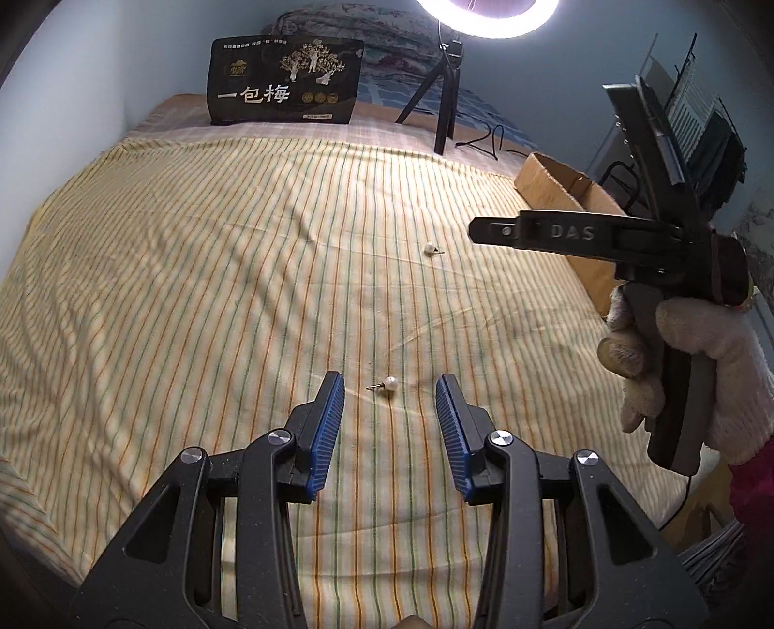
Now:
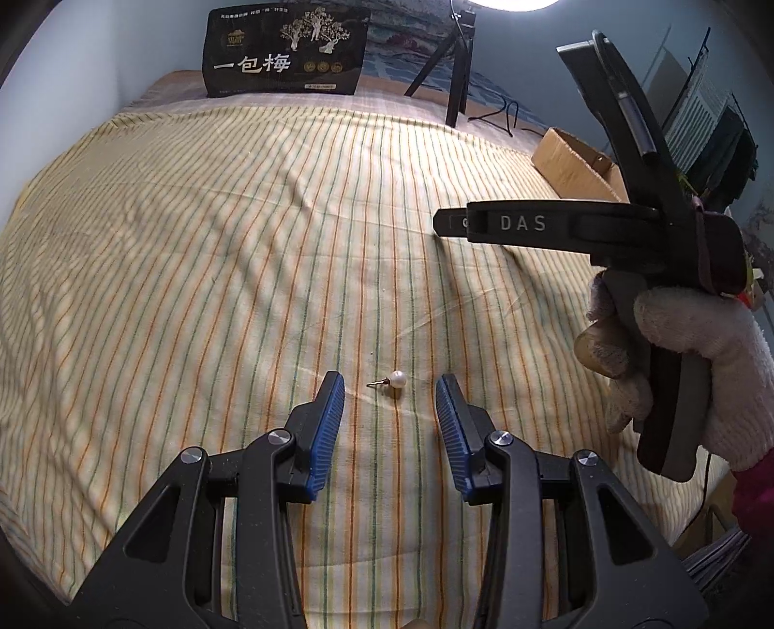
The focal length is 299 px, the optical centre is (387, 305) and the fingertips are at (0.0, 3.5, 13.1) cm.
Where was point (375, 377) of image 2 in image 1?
[373, 382]
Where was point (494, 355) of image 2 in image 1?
[471, 363]
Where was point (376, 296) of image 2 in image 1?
[372, 317]
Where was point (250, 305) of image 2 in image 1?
[270, 325]
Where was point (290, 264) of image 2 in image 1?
[300, 291]
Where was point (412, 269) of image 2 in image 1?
[402, 293]
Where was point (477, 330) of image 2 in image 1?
[456, 343]
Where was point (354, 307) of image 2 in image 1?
[355, 326]
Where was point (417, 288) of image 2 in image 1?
[406, 310]
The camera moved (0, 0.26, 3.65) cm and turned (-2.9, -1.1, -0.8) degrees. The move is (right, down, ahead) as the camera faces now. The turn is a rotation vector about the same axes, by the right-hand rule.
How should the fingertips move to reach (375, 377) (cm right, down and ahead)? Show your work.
In image 1: (373, 382)
Lens distortion: too large to triangulate
Estimated depth ≈ 13.4 cm
Right of the camera = (x − centre x) × depth ÷ focal length = (375 − 387) × 13.4 ÷ 299 = -0.5 cm
Down from the camera = (y − centre y) × depth ÷ focal length = (377 − 305) × 13.4 ÷ 299 = 3.2 cm
Offset = (right, down, depth) − fingertips = (-0.5, 3.2, 13.4) − (0.0, 3.5, 13.1) = (-0.5, -0.3, 0.3) cm
Between the fingers? yes
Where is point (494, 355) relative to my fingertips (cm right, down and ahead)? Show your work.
In image 1: (471, 363)
Lens distortion: too large to triangulate
Estimated depth ≈ 15.5 cm
Right of the camera ≈ 5.8 cm
Down from the camera ≈ 2.7 cm
Offset = (right, down, depth) − fingertips = (5.8, 2.7, 15.5) − (0.0, 3.5, 13.1) = (5.8, -0.8, 2.4) cm
Between the fingers? no
